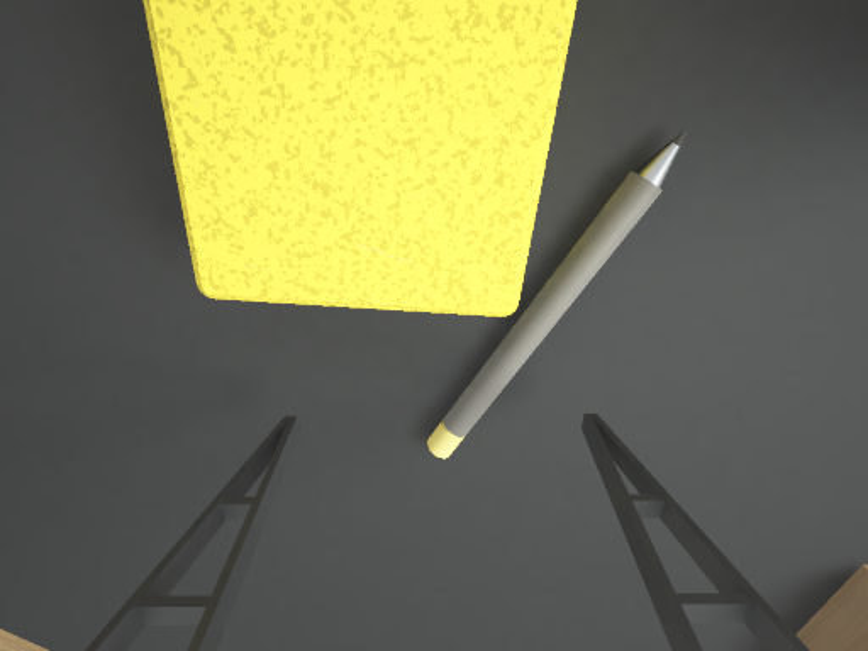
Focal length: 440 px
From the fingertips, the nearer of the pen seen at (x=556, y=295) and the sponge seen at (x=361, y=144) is the pen.
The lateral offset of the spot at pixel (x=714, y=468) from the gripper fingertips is 0.101 m to the right.
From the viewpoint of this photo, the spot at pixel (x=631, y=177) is 0.105 m away.
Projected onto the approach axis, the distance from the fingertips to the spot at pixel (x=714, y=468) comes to 0.021 m.
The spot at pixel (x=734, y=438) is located 0.109 m from the end effector's fingertips.
